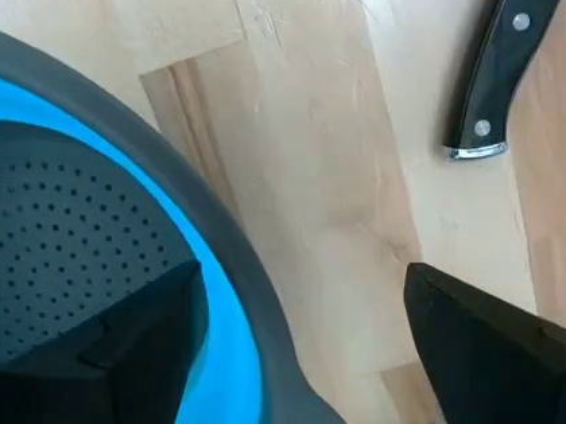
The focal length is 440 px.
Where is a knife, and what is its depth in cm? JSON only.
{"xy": [522, 15], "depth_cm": 14.7}
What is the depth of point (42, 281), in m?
0.186
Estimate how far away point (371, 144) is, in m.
0.171
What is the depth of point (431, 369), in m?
0.090
